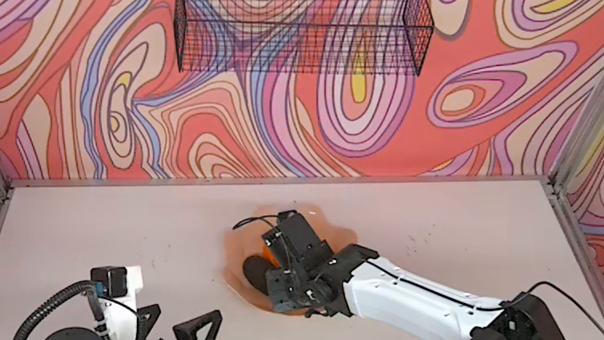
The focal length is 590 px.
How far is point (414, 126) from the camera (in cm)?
118.6
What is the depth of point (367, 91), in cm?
112.7
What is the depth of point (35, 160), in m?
1.24
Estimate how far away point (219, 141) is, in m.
1.21
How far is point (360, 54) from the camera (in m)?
1.06
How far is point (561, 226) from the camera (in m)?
1.18
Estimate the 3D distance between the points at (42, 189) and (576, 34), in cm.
108.3
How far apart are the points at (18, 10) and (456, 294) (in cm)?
84.6
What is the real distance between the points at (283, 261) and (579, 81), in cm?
74.1
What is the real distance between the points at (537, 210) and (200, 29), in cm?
76.7
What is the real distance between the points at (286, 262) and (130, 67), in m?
0.53
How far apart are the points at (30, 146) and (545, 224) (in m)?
1.06
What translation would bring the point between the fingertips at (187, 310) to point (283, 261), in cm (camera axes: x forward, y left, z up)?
6.7, -12.0, 5.8
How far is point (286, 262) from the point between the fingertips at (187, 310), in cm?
15.1
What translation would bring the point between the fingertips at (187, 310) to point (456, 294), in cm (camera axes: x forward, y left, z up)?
-11.8, -28.8, 3.1
